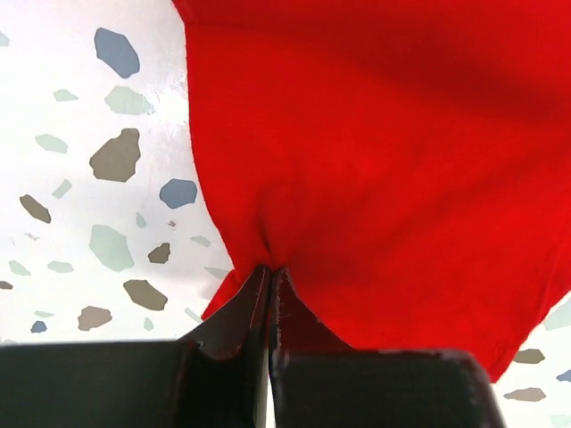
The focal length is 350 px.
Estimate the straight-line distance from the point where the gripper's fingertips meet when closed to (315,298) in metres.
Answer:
0.022

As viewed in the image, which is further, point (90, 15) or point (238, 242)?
point (238, 242)

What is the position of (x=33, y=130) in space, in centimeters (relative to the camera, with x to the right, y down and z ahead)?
(-9.4, -3.1, 12.5)

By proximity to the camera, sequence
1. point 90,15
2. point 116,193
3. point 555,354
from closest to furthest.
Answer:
point 90,15 < point 116,193 < point 555,354

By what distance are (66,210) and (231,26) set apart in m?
0.099

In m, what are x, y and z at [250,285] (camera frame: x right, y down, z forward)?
(-0.014, 0.023, 0.117)

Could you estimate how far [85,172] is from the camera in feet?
0.433

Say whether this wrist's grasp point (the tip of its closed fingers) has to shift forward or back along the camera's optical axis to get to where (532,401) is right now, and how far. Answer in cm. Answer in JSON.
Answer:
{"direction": "forward", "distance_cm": 3.6}

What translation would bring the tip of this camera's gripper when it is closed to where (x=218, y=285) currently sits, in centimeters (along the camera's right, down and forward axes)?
(-2.5, 0.6, 0.8)

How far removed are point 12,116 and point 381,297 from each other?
158mm

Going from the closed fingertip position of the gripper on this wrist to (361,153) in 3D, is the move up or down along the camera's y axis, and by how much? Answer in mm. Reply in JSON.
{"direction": "up", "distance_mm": 47}

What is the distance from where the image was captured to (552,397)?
18.2 cm

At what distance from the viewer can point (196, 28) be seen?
106mm

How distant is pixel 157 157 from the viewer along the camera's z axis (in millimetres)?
128

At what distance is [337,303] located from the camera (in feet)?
0.503

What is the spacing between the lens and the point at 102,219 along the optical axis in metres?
0.142

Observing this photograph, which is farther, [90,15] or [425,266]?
[425,266]

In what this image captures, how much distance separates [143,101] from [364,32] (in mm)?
76

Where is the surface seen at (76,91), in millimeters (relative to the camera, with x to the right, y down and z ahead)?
(-74, -43, 118)

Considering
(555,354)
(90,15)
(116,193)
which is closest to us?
(90,15)

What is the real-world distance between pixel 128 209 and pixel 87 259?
0.116 ft

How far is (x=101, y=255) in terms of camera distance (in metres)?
0.151

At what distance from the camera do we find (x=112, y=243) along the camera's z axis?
0.147m

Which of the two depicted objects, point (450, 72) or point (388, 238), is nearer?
point (450, 72)

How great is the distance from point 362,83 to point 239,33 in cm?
4.2

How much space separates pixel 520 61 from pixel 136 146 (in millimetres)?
131

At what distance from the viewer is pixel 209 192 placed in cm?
13.1
